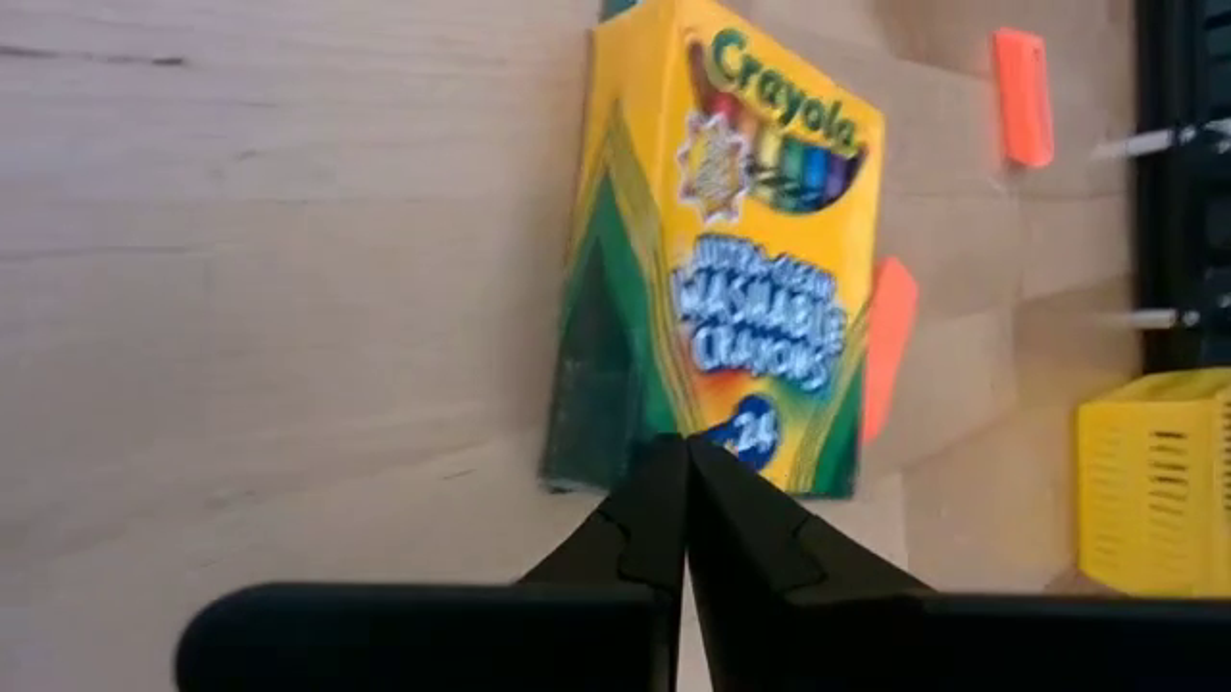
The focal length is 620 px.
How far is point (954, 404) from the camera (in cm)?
24.2
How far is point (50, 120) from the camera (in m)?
0.082
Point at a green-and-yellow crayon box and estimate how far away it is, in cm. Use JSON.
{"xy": [720, 260], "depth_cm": 12.6}
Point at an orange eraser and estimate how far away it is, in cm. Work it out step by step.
Pixel: (895, 289)
Endpoints: (884, 423), (897, 260)
Size in pixels = √((897 − 884)² + (423 − 260)²) = 164 px
True size ≈ 5.5 cm
Distance = focal length × true size / size in pixels = 620 × 5.5 / 164 = 20.8 cm
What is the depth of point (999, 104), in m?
0.263
